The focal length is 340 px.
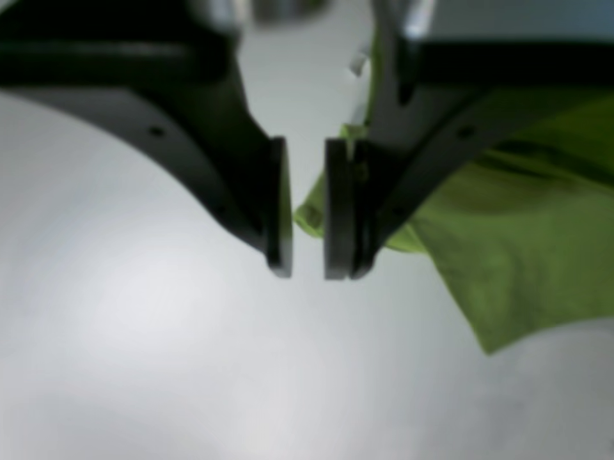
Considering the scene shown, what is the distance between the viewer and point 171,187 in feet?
0.75

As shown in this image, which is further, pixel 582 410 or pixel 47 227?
pixel 47 227

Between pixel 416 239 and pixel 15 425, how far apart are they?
1.035ft

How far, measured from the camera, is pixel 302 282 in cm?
21.1

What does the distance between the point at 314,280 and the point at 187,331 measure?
0.09m

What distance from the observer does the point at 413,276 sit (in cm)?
19.8

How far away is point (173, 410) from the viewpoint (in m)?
0.23

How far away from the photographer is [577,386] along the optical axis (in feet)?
0.60

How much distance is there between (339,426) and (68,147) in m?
0.26

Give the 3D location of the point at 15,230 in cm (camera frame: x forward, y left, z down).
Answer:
(25.3, 21.0, 0.0)

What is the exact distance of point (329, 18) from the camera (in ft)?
0.68

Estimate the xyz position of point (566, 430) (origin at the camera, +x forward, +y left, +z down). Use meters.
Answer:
(0.183, -0.139, 0.108)

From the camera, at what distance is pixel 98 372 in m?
0.24

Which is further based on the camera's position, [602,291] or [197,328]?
[197,328]

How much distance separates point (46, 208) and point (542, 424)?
0.34 m

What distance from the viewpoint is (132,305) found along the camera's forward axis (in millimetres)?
234

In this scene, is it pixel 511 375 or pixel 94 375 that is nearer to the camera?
pixel 511 375

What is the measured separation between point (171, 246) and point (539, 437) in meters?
0.24

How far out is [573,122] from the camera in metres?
0.18

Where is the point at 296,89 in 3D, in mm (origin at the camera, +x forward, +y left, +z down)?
(212, 7, -87)

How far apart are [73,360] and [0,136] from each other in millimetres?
172
